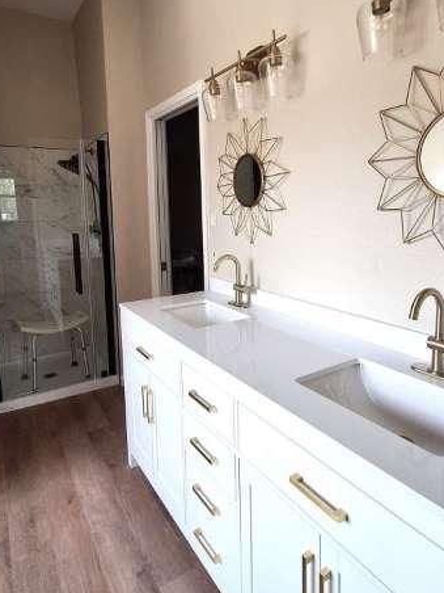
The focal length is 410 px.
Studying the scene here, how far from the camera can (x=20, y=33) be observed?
3170 mm

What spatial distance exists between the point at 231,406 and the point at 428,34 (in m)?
1.19

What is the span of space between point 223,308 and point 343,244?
0.75 metres

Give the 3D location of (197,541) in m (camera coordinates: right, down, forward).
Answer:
(-0.08, 0.85, 1.59)

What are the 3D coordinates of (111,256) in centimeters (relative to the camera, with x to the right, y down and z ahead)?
(-80, -32, 305)

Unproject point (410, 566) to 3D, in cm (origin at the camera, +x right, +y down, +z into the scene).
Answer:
(32, 45, 75)

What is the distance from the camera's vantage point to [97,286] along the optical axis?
10.8 ft

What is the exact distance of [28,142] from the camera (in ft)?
10.1

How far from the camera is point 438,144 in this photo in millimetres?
1095

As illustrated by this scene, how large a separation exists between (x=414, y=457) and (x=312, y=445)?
8.4 inches

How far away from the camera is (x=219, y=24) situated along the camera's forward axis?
6.36 ft

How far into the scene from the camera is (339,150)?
140cm

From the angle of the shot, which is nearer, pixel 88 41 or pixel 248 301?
pixel 248 301

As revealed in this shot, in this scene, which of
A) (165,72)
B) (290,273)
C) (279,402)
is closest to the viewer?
(279,402)

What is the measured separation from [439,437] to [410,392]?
125mm

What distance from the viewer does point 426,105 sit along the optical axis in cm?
111

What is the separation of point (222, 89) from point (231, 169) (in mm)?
397

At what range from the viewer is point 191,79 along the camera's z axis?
2242mm

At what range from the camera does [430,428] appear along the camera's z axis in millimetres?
1139

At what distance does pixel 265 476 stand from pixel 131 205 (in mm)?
2259

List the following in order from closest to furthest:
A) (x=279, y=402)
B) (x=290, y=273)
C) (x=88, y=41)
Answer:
1. (x=279, y=402)
2. (x=290, y=273)
3. (x=88, y=41)

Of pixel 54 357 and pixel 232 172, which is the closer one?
pixel 232 172

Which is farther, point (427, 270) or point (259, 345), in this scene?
point (259, 345)
